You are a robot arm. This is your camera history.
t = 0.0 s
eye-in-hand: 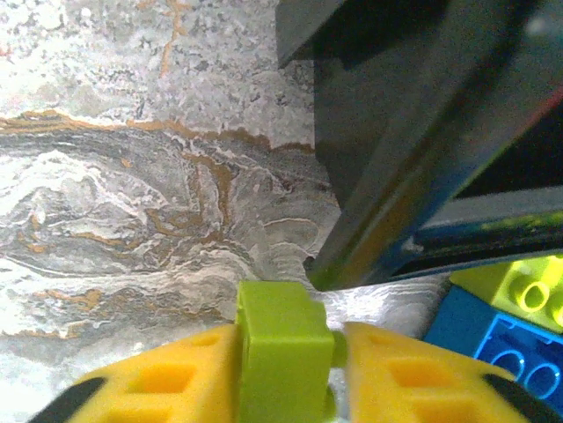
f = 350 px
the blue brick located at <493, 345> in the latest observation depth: 10.2 cm.
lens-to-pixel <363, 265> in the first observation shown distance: 6.0 cm.
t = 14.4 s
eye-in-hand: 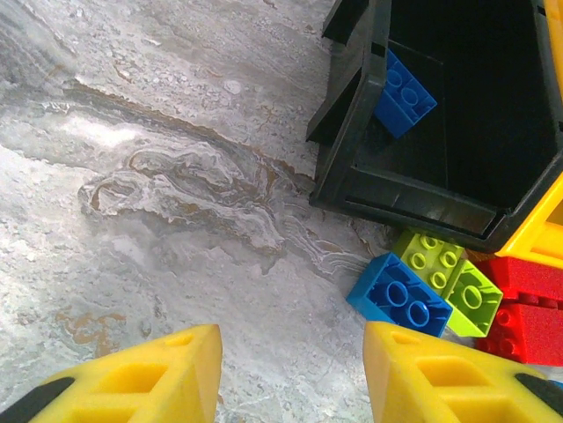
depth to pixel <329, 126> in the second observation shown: 19.2 cm.
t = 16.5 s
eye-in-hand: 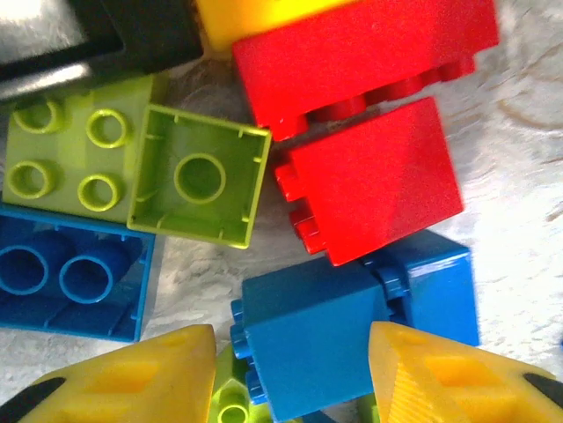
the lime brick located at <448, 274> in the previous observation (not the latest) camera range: 20.0 cm.
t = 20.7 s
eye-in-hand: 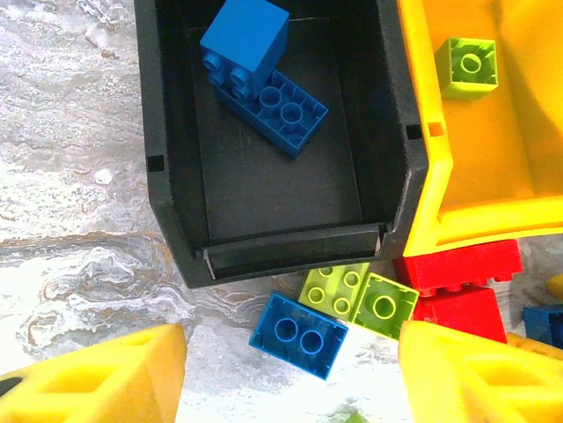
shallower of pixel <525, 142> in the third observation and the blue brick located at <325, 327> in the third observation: The blue brick located at <325, 327> in the third observation.
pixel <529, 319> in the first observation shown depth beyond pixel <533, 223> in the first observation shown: 3.4 cm.
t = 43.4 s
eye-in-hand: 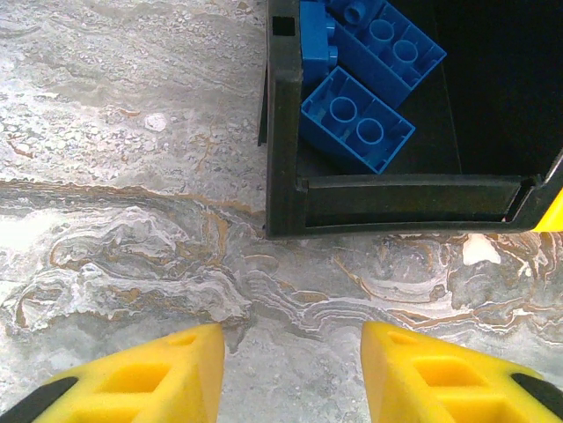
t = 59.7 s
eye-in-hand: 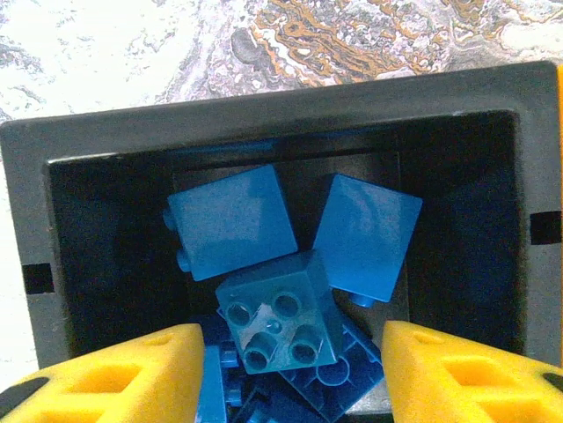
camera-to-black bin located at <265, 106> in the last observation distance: 7.3 cm.
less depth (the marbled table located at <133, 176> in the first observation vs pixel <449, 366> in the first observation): Pixel <449, 366> in the first observation.
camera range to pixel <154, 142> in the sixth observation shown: 7.4 cm.
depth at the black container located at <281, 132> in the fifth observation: 11.1 cm.
